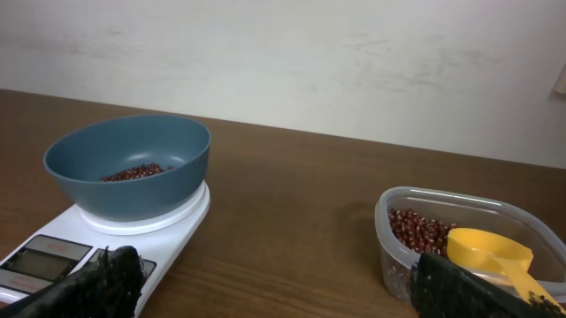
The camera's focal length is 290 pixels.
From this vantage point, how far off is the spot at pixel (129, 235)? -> Roughly 0.304 meters.
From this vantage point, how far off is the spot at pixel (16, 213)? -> Roughly 0.360 meters.
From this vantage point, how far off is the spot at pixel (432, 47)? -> Roughly 0.503 meters.
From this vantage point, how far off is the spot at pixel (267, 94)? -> Roughly 0.617 meters.
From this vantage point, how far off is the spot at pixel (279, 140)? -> Roughly 0.588 meters.
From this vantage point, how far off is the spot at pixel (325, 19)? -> Roughly 0.524 meters.
